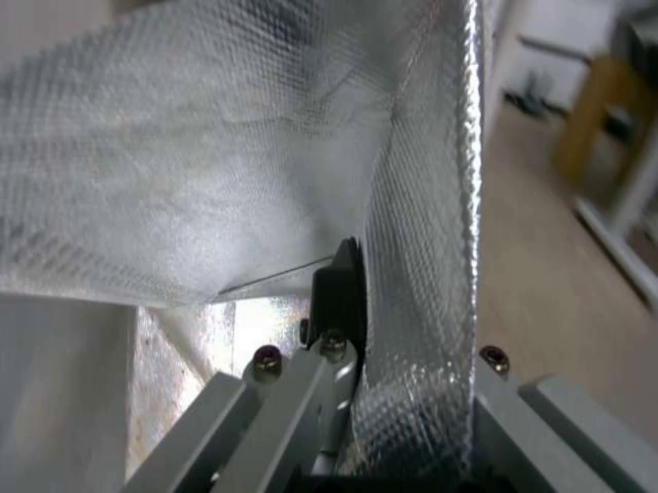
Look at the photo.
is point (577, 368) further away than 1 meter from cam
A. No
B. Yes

A. No

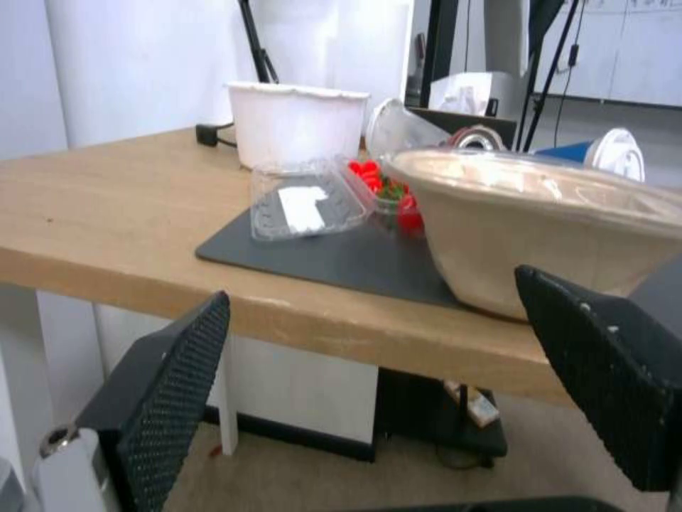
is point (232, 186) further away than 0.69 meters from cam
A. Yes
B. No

B. No

